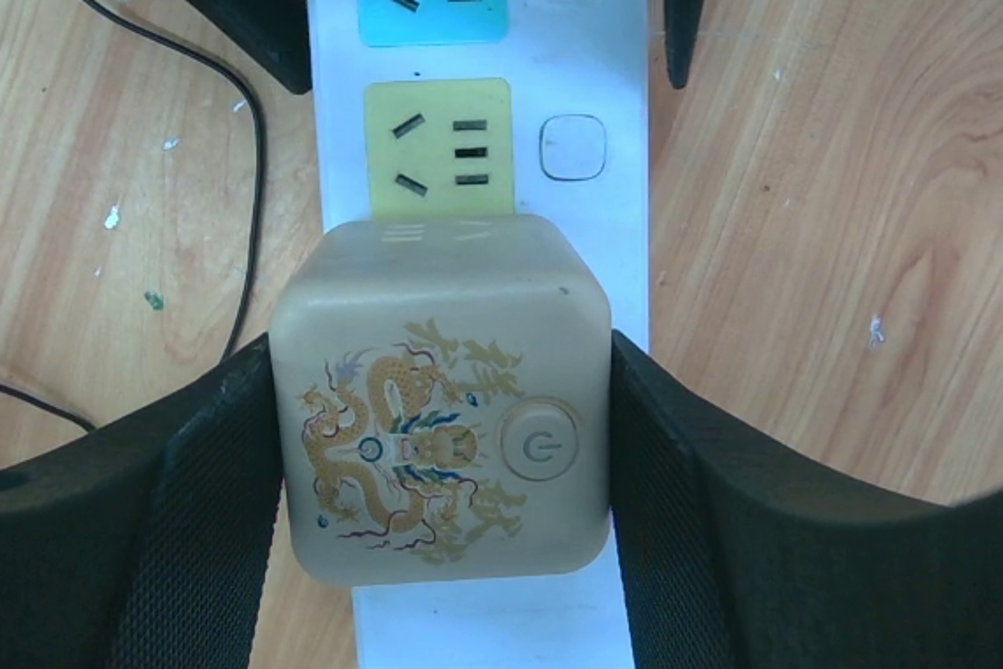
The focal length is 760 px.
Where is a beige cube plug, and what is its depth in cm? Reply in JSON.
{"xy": [440, 315], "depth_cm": 12.1}
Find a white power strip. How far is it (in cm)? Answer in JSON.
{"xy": [564, 43], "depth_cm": 17.2}
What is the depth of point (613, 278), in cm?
18.2
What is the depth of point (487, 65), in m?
0.171
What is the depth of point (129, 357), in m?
0.212
